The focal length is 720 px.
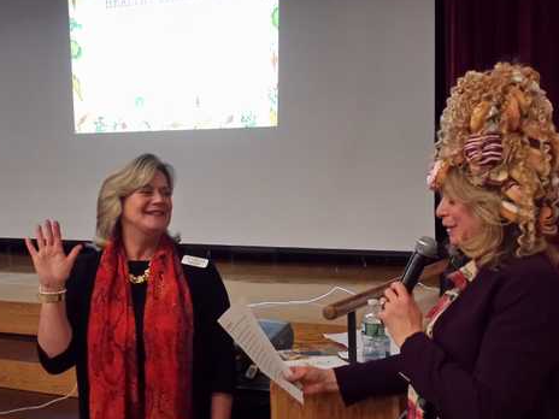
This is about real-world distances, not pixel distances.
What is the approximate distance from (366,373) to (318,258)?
3878 mm

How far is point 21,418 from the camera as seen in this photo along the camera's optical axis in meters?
3.12

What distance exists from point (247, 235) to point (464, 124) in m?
3.99

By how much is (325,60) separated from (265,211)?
1118 millimetres

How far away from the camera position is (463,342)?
3.75 feet

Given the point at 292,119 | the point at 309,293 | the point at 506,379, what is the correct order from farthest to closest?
the point at 292,119
the point at 309,293
the point at 506,379

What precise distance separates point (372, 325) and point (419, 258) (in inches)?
20.5

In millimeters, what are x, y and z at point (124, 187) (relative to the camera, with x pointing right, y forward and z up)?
(-390, 1819, 56)

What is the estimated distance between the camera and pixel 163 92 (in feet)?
16.7

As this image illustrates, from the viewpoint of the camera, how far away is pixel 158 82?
5084 mm

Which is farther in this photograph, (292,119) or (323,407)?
(292,119)

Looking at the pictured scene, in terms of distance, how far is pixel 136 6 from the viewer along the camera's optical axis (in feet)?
16.8

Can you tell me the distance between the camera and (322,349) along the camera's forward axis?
1.87m

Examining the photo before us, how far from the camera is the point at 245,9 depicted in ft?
15.6

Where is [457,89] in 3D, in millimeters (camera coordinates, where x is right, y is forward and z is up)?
(300, 1203, 203)

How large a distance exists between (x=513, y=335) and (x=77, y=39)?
5.00m

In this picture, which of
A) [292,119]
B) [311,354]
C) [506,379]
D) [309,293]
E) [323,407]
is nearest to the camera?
[506,379]

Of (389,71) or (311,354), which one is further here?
(389,71)

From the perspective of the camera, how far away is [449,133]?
1.19m

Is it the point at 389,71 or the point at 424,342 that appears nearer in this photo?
the point at 424,342

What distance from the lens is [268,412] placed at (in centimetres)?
190

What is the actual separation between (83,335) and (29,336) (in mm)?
2068

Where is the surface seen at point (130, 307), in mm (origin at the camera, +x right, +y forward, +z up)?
(-375, 1817, -247)
